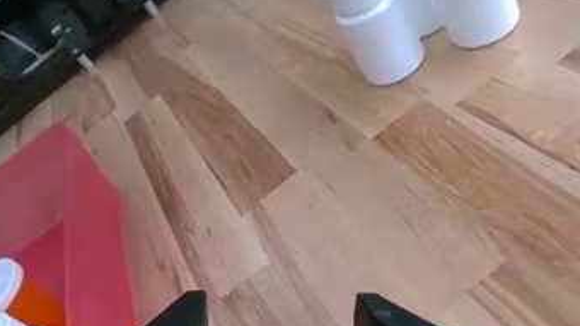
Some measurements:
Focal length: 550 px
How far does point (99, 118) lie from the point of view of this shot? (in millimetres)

565 millimetres

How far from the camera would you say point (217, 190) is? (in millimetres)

376 millimetres

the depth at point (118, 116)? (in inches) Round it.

21 inches

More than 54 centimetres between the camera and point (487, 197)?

no

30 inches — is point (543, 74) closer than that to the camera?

yes

